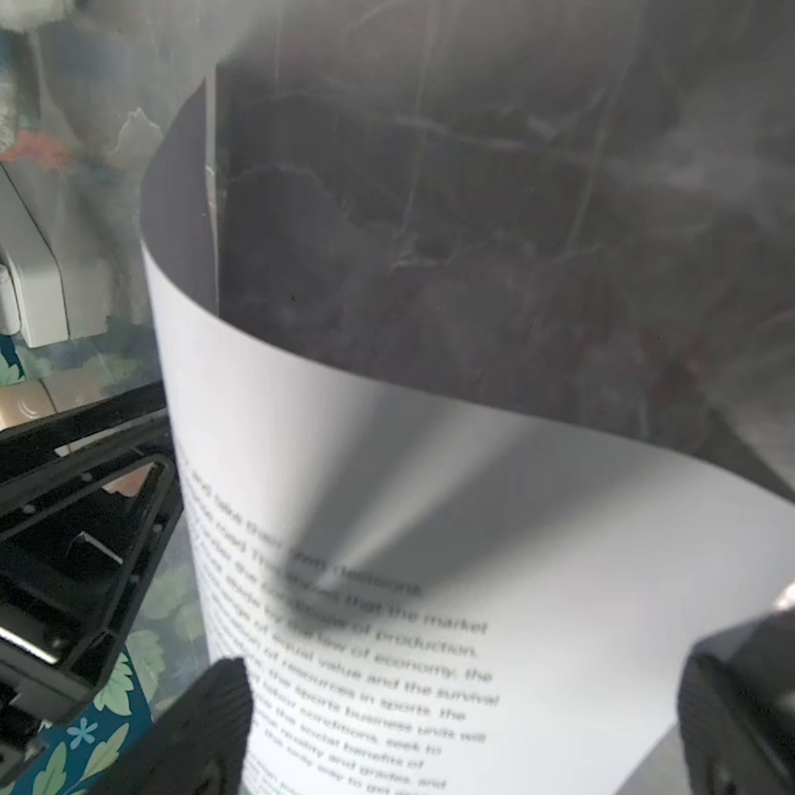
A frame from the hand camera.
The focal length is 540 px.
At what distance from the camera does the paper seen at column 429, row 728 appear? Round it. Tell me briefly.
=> Maybe 12 centimetres.
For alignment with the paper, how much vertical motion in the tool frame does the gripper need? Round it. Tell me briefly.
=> Should be 3 centimetres down.
